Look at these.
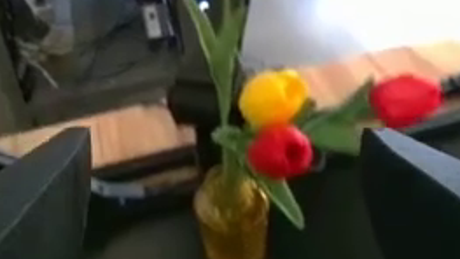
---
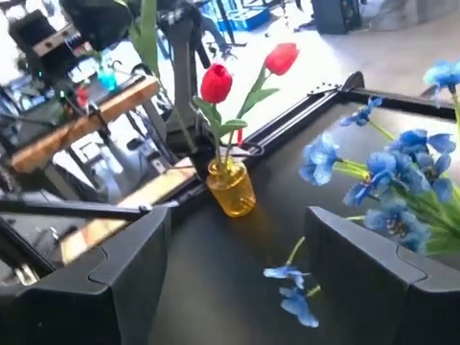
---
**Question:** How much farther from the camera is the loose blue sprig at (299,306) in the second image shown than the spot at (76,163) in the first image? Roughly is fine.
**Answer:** 15 centimeters.

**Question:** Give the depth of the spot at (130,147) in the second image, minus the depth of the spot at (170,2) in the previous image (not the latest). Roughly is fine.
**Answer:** 56 centimeters.

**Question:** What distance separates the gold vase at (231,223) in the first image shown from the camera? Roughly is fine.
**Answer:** 55 centimeters.

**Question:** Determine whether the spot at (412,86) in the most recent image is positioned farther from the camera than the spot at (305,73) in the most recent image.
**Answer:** No.

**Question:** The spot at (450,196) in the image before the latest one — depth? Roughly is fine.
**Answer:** 8 centimeters.

